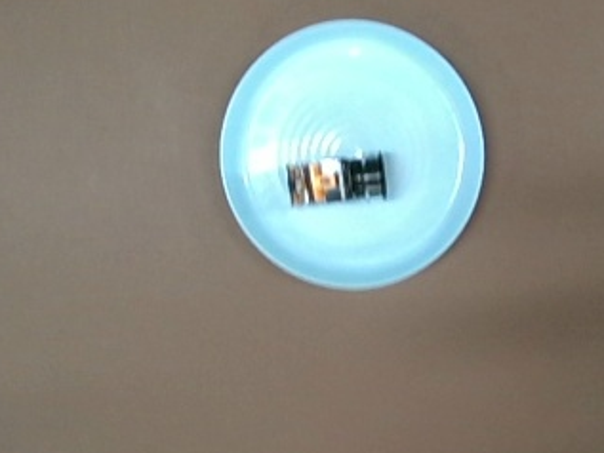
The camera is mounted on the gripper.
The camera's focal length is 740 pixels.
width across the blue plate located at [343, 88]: 0.18 m
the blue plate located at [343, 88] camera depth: 0.52 m
